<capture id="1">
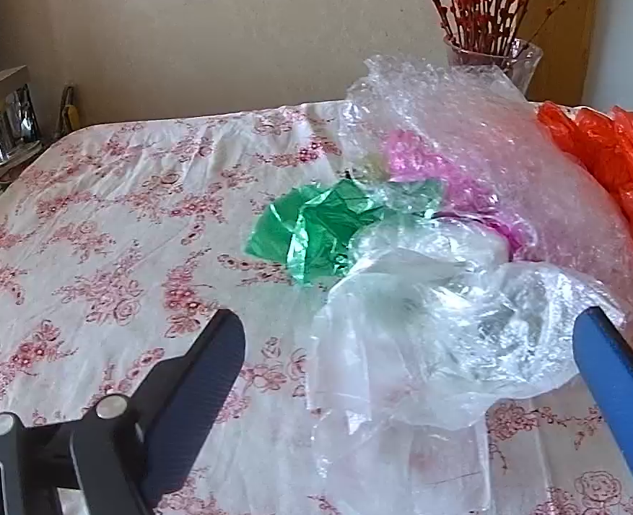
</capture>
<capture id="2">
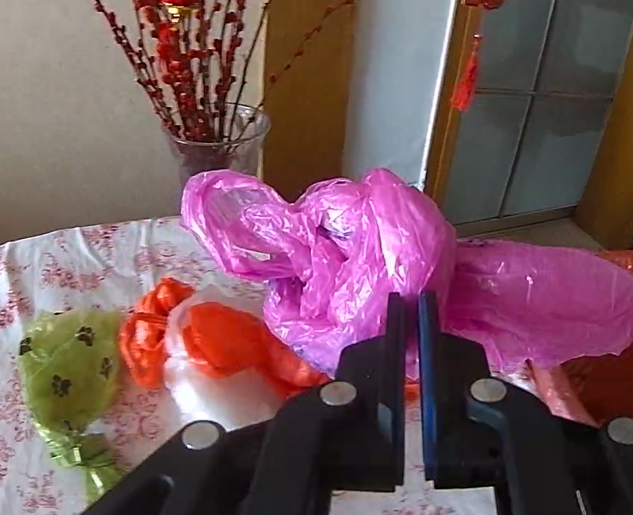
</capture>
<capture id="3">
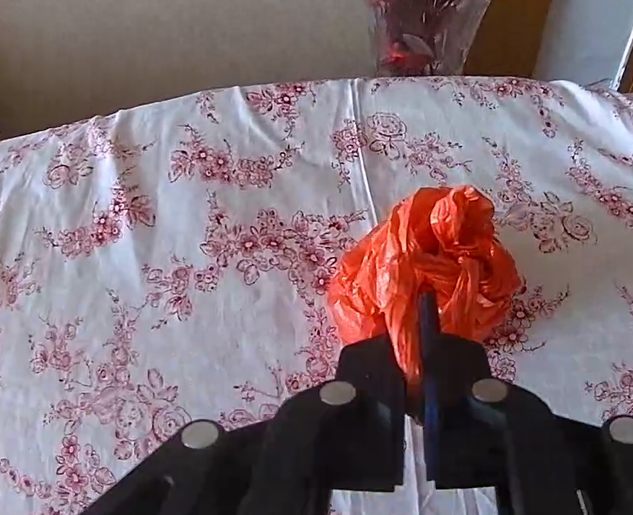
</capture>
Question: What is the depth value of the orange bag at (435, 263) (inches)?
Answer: 5.3 in

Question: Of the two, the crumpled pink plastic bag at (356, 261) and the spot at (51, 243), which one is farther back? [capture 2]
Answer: the spot at (51, 243)

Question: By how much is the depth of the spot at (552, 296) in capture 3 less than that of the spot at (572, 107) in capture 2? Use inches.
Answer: 45.5 in

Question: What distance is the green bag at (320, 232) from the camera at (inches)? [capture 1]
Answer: 9.0 in

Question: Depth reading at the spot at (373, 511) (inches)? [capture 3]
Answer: 5.3 in

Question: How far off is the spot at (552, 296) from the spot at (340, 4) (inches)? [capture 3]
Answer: 23.0 in

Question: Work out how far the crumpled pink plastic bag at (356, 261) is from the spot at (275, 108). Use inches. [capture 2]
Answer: 27.5 in

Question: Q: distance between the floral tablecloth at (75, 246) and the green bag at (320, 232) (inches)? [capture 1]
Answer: 7.8 in

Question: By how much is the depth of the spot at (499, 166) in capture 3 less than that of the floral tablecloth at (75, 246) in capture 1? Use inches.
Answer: 3.2 in

